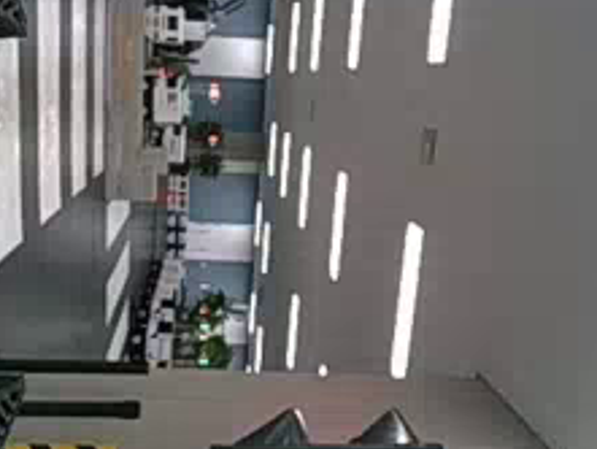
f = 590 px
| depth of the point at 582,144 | 2.60 m |
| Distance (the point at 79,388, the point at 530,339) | 2.25 m |
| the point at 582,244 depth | 2.58 m |
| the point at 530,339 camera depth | 2.93 m |
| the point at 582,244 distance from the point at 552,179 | 0.37 m |
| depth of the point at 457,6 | 3.86 m |
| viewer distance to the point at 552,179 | 2.81 m |
